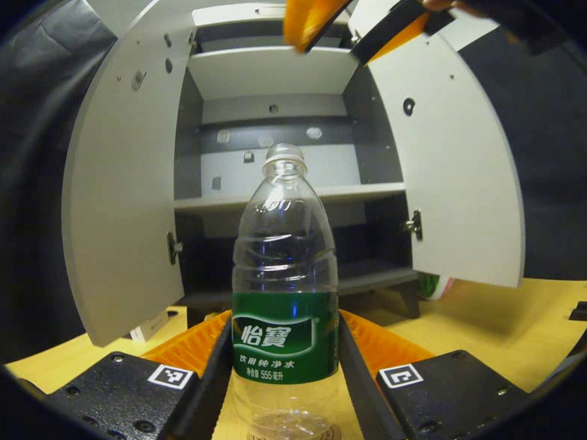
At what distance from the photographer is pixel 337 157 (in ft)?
2.22

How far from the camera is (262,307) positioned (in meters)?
0.11

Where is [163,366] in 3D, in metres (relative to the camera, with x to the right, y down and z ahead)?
(-0.050, 0.067, 0.066)

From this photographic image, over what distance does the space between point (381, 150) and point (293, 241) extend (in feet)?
1.64

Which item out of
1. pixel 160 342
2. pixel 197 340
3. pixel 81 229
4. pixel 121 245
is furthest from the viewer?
pixel 160 342

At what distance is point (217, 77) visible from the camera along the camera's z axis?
1.789 ft

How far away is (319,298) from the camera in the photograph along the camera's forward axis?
112mm

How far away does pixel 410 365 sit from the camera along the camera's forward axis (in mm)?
68

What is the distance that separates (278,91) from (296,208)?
2.321ft

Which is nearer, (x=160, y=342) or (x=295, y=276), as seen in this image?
(x=295, y=276)

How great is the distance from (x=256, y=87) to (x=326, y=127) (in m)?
0.27

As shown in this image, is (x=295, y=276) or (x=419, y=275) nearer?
(x=295, y=276)

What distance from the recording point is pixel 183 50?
0.40m

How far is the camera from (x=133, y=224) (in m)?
0.26

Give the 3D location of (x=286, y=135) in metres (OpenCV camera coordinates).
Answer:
(-0.020, -0.287, 0.670)

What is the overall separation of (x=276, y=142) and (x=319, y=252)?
61.2cm

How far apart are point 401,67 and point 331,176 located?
0.40 metres

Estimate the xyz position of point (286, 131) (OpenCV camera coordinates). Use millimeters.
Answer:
(-20, -302, 670)

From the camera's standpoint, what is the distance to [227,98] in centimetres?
66.0

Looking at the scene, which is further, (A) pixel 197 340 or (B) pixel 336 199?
(B) pixel 336 199

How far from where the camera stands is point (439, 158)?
1.085ft

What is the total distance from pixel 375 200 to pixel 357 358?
0.53 metres

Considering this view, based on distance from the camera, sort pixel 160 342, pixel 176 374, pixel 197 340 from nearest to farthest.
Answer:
1. pixel 176 374
2. pixel 197 340
3. pixel 160 342
